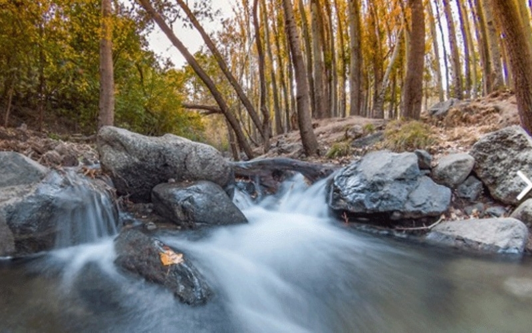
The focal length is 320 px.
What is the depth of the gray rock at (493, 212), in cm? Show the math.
Edges: (483, 211), (506, 211)
Real size ~ 29.2 cm
Size in pixels = 506 - 483 = 23 px
Depth = focal length * real size / size in pixels = 320 * 29.2 / 23 = 406.3 cm
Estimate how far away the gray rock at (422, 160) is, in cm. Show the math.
Edges: (422, 149), (422, 169)
Real size ~ 31.2 cm
Size in pixels = 169 - 149 = 20 px
Depth = focal length * real size / size in pixels = 320 * 31.2 / 20 = 499.2 cm
